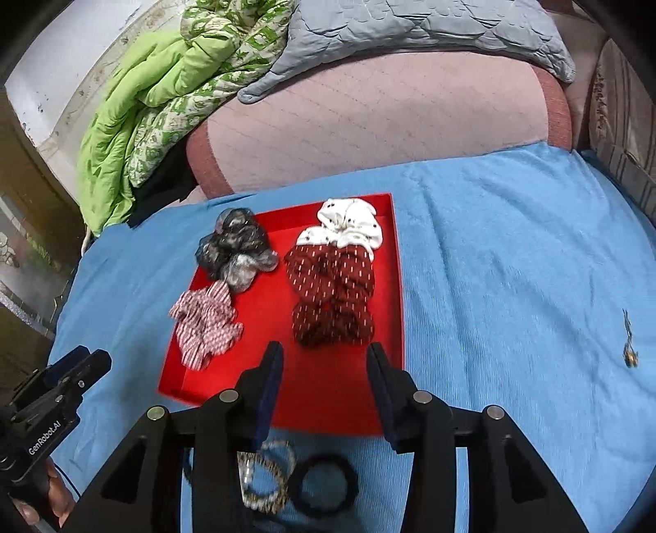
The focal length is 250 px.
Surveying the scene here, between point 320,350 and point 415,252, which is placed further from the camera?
point 415,252

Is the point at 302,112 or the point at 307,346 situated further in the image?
the point at 302,112

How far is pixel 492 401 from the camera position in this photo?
0.151 m

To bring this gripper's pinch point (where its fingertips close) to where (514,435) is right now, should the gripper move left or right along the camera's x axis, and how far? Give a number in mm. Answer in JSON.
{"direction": "right", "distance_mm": 59}

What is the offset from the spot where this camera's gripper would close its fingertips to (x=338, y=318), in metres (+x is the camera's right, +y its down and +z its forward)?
(0.012, -0.007, 0.079)

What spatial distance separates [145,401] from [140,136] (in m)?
0.558

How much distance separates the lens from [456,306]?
0.673ft

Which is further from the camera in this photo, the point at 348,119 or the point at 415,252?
the point at 348,119

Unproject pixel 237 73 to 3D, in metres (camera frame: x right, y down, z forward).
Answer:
(-0.146, -0.354, 0.298)

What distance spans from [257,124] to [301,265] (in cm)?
30.5

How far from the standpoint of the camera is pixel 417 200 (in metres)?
0.292

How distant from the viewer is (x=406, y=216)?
28.2cm

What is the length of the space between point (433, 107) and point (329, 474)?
0.474 metres

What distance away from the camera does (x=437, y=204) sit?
0.277 metres

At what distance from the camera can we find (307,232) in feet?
0.879

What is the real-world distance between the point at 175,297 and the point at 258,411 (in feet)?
1.041

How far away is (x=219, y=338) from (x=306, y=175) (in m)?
0.310

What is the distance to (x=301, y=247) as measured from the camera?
0.213m

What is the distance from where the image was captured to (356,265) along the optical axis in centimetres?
20.2

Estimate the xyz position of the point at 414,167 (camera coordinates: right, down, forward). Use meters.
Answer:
(0.143, -0.181, 0.347)

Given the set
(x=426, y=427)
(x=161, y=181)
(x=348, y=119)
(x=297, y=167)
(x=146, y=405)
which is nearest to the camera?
(x=426, y=427)

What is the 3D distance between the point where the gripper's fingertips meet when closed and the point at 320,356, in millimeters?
93

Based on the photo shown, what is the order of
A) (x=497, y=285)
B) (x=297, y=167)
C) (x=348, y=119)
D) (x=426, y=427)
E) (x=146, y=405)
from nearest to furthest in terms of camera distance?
(x=426, y=427), (x=497, y=285), (x=146, y=405), (x=348, y=119), (x=297, y=167)

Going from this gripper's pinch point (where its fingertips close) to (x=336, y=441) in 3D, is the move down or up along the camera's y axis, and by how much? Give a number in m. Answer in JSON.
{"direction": "down", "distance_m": 0.090}

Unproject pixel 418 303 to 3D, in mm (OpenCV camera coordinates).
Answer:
(87, 19, 219)

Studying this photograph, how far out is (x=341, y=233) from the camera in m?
0.249
